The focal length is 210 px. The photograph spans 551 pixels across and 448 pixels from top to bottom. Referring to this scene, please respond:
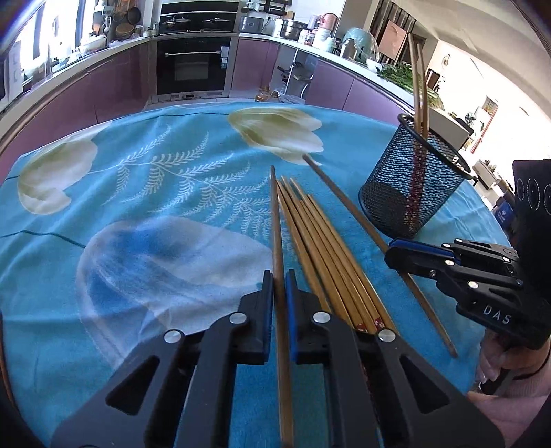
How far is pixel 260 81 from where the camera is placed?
200.3cm

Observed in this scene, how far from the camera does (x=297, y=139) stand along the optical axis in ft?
0.83

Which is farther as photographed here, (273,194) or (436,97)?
(436,97)

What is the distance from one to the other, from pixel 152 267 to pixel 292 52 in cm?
189.9

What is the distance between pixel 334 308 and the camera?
12.6 cm

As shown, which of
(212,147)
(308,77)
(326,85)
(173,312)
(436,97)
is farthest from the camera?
(308,77)

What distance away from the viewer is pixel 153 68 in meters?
1.41

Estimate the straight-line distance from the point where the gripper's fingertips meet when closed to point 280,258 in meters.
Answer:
0.02

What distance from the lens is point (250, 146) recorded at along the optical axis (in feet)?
0.72

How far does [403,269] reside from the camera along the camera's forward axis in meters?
0.13

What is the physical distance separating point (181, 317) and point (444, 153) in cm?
27.0

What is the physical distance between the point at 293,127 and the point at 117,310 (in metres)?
0.27

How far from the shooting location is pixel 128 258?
118 mm

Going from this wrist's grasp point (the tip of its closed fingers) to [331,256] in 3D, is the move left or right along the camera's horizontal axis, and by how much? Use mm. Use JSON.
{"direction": "right", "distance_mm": 40}

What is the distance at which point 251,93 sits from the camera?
2.09 m

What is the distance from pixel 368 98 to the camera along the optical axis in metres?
0.78

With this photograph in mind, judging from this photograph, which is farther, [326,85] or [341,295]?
[326,85]

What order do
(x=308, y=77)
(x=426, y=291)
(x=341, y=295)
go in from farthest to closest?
(x=308, y=77)
(x=426, y=291)
(x=341, y=295)

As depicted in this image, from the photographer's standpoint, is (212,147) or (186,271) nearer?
(186,271)

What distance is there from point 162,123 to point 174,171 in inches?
3.28

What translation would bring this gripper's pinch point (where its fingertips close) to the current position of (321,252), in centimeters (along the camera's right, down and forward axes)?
(3.2, -1.3, 2.1)

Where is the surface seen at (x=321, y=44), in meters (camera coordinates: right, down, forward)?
(0.320, -1.299, 1.120)

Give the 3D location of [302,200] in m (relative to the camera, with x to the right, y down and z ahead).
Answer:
(0.021, -0.019, 0.184)

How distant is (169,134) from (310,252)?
18.7 cm

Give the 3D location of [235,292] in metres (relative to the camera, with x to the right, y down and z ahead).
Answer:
(-0.026, 0.043, 0.126)

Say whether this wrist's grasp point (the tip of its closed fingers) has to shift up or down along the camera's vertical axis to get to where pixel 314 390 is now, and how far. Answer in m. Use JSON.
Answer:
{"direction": "down", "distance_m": 0.064}

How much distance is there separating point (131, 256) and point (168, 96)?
2378mm
